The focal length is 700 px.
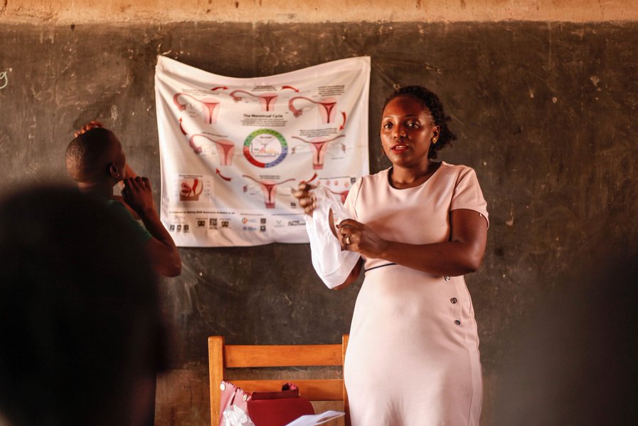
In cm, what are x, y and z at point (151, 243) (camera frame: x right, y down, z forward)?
(-61, 11, 257)

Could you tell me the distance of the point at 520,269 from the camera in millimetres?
3083

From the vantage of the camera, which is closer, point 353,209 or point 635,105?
point 353,209

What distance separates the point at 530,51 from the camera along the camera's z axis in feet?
10.2

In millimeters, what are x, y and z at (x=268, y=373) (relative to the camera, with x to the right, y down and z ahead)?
(-224, 713, 3111)

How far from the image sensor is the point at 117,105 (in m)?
3.25

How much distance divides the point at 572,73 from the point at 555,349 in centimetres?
123

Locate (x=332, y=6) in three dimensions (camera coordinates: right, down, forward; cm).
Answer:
(6, -94, 317)

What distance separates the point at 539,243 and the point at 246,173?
1347 millimetres

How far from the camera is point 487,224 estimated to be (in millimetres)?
2298

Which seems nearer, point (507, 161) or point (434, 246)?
point (434, 246)

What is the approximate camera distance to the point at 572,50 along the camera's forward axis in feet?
10.2

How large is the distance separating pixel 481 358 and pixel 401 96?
1.29m

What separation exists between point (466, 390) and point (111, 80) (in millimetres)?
2130

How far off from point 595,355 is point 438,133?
1296mm

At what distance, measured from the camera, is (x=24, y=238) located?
575 millimetres

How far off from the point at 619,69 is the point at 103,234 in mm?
3010

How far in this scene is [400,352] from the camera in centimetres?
219

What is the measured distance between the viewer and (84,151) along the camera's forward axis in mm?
2678

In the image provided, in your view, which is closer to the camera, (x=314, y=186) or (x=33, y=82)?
(x=314, y=186)

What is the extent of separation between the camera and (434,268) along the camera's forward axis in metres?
2.18
